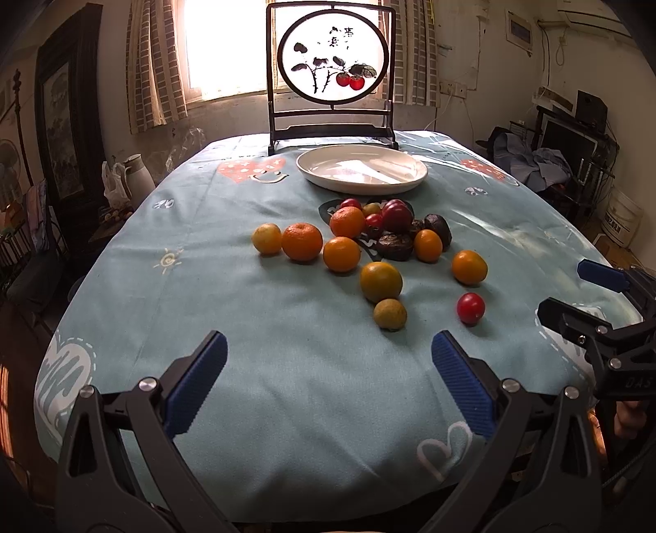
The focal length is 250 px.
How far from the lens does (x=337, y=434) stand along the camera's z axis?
0.134m

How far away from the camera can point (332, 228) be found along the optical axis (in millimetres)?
309

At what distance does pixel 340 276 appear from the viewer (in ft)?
0.871

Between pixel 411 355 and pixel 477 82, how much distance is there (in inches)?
65.27

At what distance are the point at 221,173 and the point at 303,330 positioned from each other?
422 mm

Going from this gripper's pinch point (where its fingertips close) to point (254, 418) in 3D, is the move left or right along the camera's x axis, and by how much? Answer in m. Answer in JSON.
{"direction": "left", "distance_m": 0.050}

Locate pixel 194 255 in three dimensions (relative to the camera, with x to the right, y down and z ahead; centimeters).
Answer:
(-17.2, -0.6, 29.1)

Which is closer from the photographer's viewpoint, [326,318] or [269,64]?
[326,318]

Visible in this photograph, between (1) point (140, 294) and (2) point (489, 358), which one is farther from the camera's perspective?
(1) point (140, 294)

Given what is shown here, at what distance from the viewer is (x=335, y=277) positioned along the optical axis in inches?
10.40

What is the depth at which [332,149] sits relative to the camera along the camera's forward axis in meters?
0.544

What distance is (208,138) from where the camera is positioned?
3.732 ft

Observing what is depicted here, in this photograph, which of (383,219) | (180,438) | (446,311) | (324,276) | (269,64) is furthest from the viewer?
(269,64)

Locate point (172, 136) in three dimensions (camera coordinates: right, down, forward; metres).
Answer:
(-0.861, -0.686, 1.079)

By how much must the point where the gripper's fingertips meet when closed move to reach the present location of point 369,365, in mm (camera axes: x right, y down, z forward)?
(32, 47, 51)

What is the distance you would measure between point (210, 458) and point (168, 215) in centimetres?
37.4

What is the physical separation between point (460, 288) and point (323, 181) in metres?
0.259

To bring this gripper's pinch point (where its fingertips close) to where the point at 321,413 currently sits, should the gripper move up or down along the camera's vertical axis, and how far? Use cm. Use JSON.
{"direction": "down", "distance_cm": 6.9}

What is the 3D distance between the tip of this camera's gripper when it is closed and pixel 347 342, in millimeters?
80

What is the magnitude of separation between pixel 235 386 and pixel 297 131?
0.666 metres

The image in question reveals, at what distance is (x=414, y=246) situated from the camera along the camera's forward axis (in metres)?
0.282

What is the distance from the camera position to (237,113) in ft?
3.572

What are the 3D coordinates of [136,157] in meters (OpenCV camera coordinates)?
(-0.814, -0.436, 0.776)

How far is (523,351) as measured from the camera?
16.7 centimetres

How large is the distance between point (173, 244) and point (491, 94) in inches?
69.85

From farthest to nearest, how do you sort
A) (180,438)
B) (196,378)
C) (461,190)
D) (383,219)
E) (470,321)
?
1. (461,190)
2. (383,219)
3. (470,321)
4. (180,438)
5. (196,378)

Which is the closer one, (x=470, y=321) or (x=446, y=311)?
(x=470, y=321)
